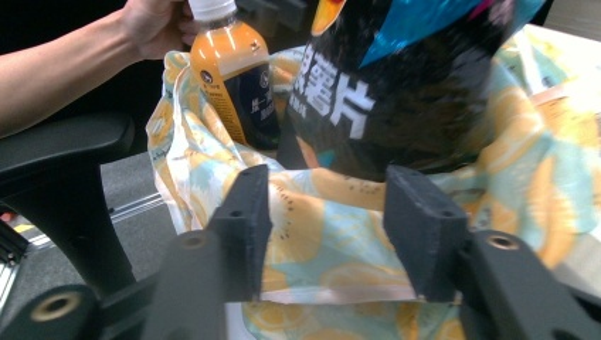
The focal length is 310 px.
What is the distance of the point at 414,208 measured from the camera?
81mm

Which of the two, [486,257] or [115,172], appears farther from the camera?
[115,172]

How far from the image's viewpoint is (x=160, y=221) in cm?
129.6

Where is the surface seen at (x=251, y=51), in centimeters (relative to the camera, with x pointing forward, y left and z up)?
(22.4, 3.5, 8.6)

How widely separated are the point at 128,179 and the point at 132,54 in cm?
141.9

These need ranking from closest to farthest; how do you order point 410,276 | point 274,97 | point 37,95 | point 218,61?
point 410,276
point 218,61
point 274,97
point 37,95

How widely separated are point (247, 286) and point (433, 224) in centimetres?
4.8

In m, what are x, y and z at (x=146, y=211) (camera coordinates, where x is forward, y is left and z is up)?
(1.353, 0.675, -0.187)

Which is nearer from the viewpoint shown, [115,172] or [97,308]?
[97,308]

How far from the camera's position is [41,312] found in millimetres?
54

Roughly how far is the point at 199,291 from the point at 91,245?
17.39 inches

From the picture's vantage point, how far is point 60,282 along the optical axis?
1.160 m

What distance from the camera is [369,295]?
0.390 ft

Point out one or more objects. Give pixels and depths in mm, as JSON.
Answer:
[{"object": "black chair", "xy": [63, 162], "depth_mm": 307}]

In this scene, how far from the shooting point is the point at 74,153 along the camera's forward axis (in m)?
0.308

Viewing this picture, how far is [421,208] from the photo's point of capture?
7.8 centimetres

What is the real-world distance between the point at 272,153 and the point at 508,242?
21.5 centimetres

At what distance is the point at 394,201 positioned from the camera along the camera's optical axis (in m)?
0.095
